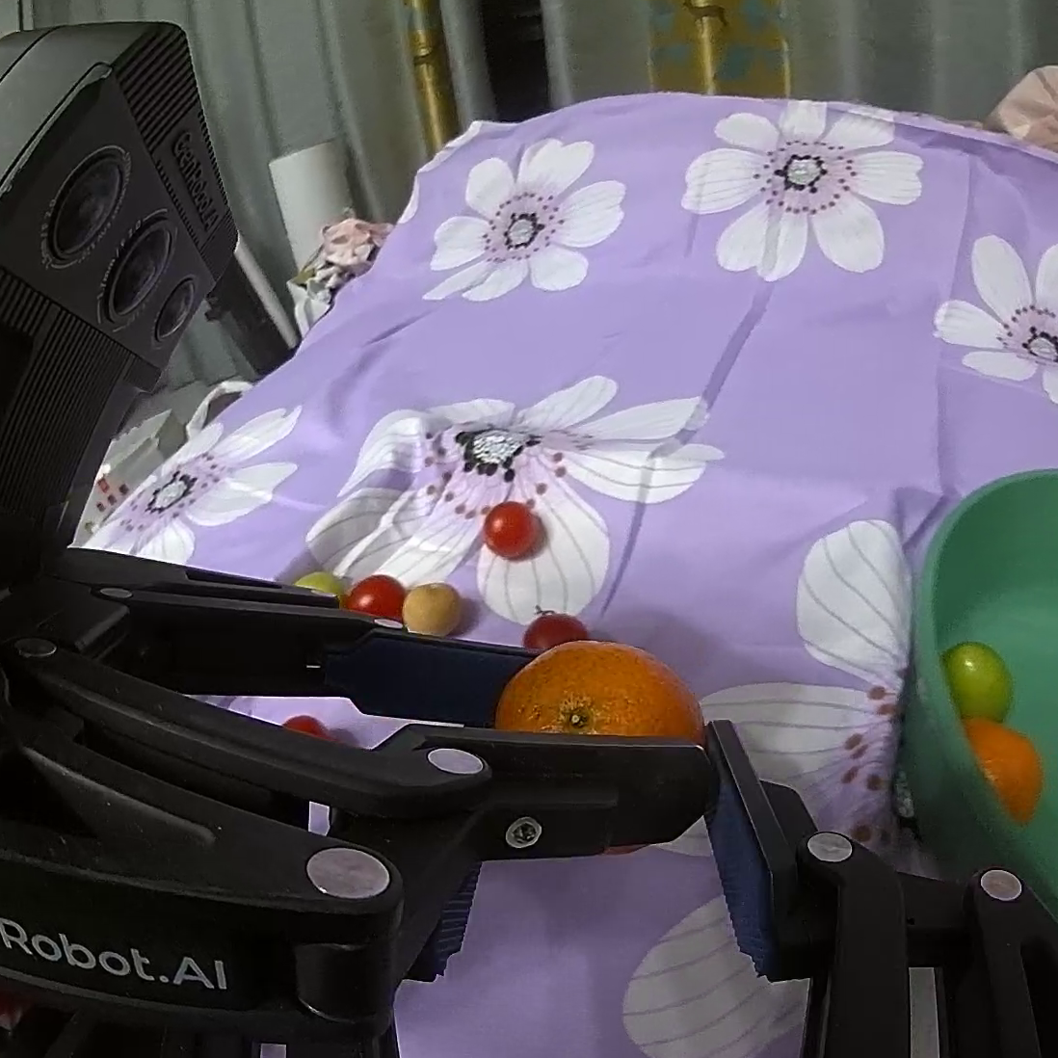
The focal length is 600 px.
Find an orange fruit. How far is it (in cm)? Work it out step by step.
Position in the image: (583, 685)
Endpoints: (508, 683), (693, 694)
Span in pixels = sqrt((693 - 508)^2 + (694 - 683)^2) = 185 px
Real span: about 3.5 cm
Distance = focal length * real span / span in pixels = 600 * 3.5 / 185 = 11.4 cm
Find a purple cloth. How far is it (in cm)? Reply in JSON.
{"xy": [744, 341], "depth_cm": 44.9}
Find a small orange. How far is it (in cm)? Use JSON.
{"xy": [1012, 763], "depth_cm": 14.3}
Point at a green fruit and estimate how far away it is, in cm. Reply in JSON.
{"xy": [979, 680], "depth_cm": 17.2}
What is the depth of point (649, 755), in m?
0.086
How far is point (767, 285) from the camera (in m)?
0.513
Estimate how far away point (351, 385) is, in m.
0.468
